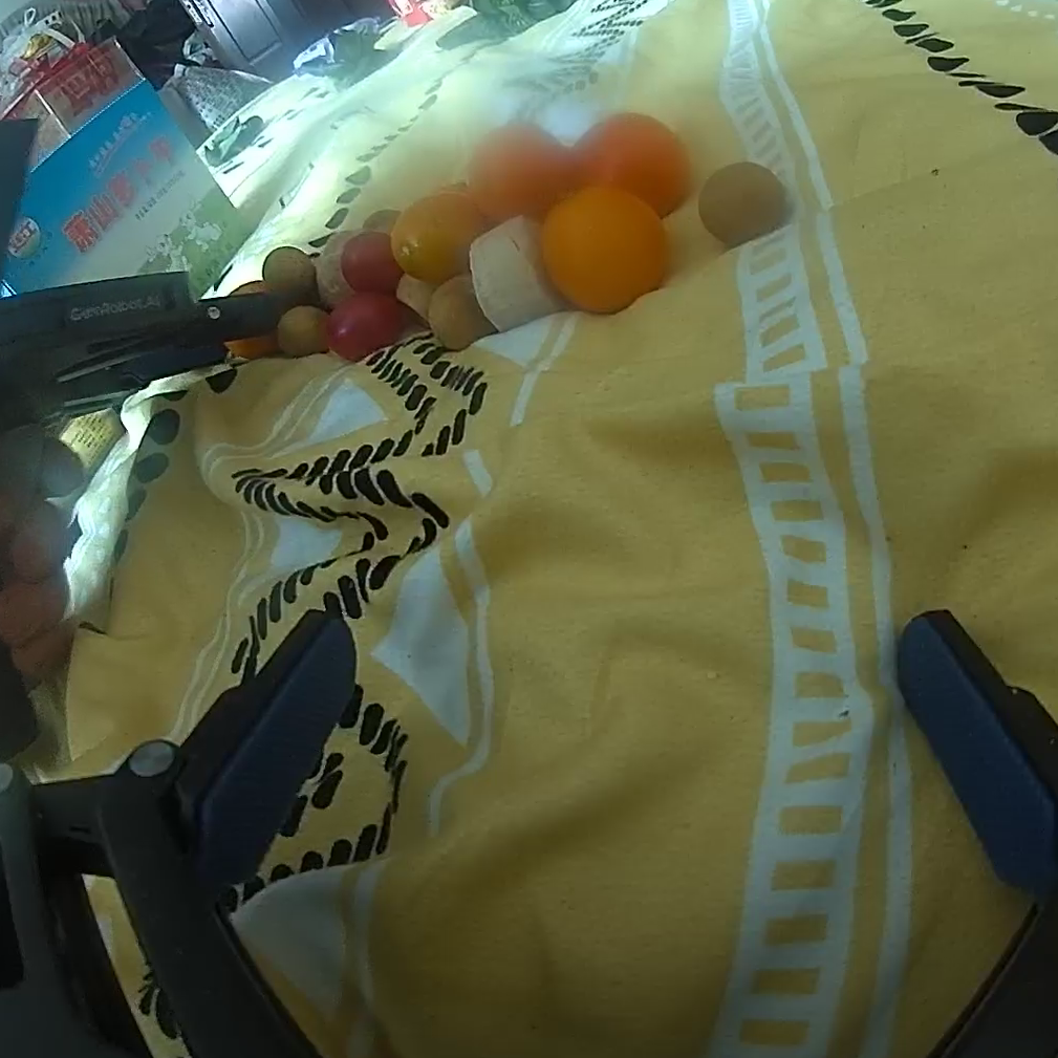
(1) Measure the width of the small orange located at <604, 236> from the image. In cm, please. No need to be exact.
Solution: 4 centimeters
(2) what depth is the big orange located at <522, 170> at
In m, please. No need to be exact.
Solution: 0.19 meters
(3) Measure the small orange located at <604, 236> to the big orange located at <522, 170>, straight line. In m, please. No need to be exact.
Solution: 0.04 meters
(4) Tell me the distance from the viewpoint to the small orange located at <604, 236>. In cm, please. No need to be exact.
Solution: 17 centimeters
